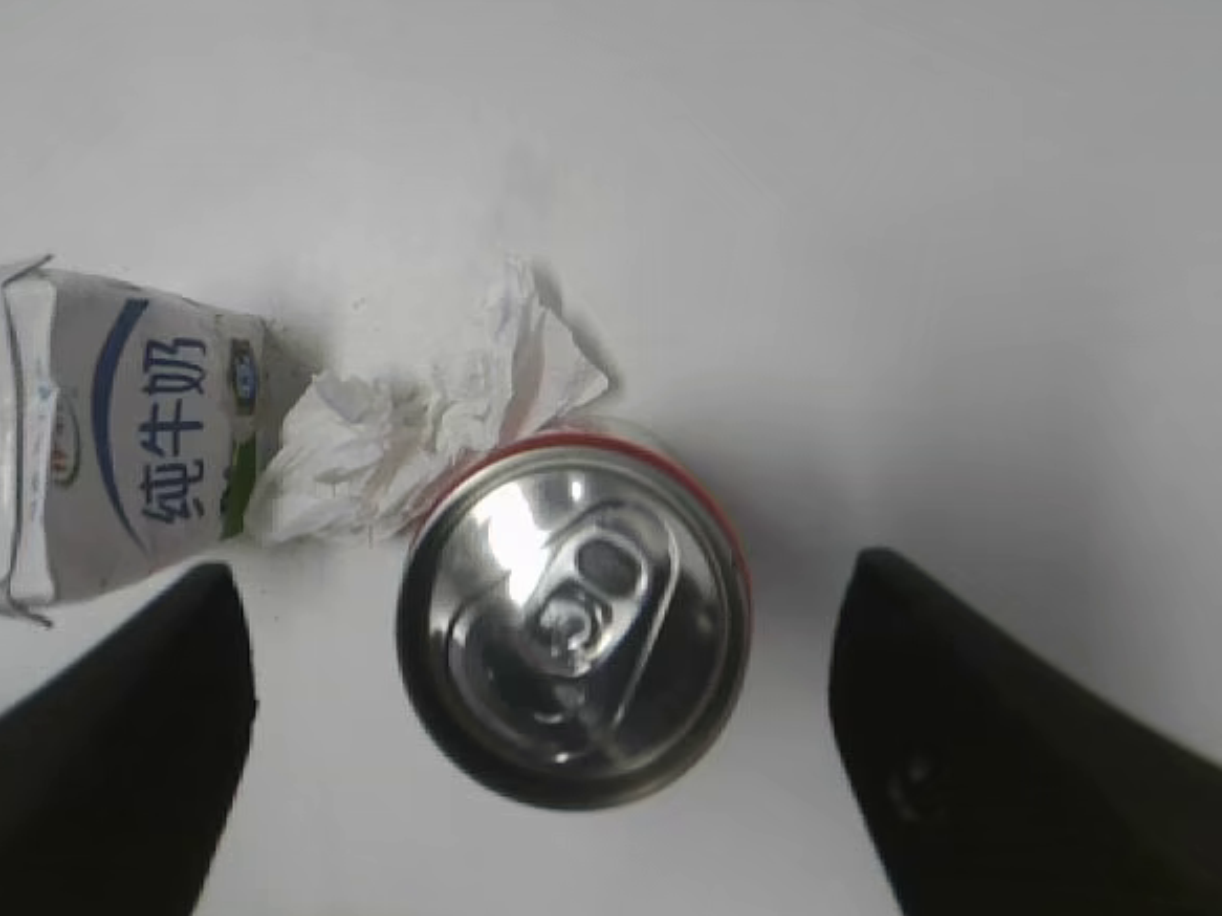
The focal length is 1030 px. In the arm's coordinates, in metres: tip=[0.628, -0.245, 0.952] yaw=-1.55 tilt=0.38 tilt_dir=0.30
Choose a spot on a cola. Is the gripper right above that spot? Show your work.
Cola: at (577, 619)
Where the gripper would land: (566, 584)
Offset right in the image ≈ 0.002 m
Offset up in the image ≈ -0.006 m
Image right, in the arm's axes = (cos(yaw), sin(yaw)) = (cos(-1.55), sin(-1.55)) = (0.021, -1.000)
Image up, in the arm's axes = (-sin(yaw), cos(yaw)) = (1.000, 0.021)
Move = offset right * image right + offset up * image up = 0.002 * (0.021, -1.000) + (-0.006) * (1.000, 0.021) = (-0.006, -0.002) m
New position = tip + move = (0.628, -0.245) + (-0.006, -0.002) = (0.622, -0.247) m
Distance to move = sqrt((-0.006)^2 + (-0.002)^2) = 0.006 m
Lined up (within 0.02 m)? 0.006 < 0.02, so yes
